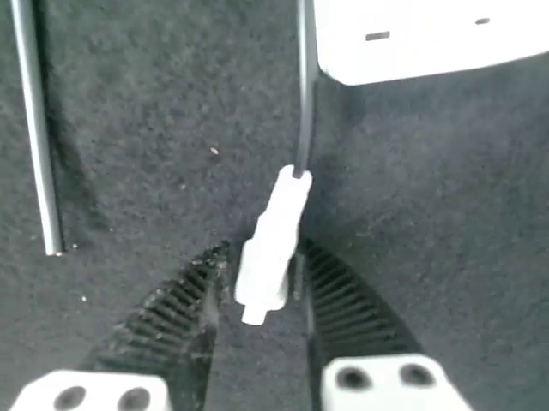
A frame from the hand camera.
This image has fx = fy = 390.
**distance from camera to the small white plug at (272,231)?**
4.4 inches

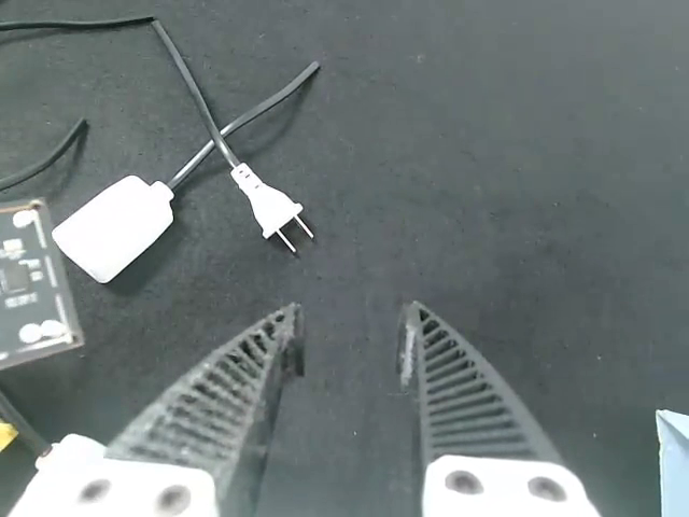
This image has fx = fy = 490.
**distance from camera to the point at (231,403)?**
3.7 inches

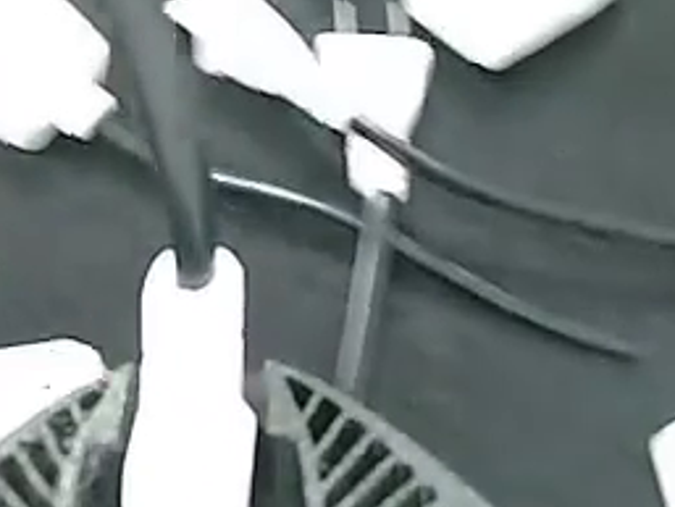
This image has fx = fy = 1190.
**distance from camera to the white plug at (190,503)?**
4.6 inches

